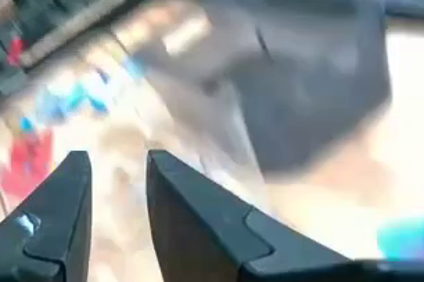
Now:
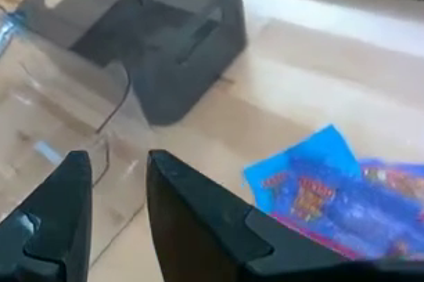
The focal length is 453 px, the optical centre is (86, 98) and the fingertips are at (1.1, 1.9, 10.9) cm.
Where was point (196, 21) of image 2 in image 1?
[324, 67]
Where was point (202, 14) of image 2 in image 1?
[334, 61]
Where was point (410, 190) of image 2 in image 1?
out of view
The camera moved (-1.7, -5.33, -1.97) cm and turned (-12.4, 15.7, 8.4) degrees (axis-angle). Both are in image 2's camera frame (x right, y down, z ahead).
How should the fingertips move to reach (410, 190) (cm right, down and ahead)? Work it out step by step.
Same point in image 1: out of view, so can't triangulate
Depth: about 25.0 cm
Right of the camera: about 18.2 cm
Down from the camera: about 5.1 cm
Offset = (right, down, depth) - fingertips = (18.2, 5.1, 25.0) - (1.1, 1.9, 10.9) = (17.1, 3.2, 14.1) cm
Between the fingers? no
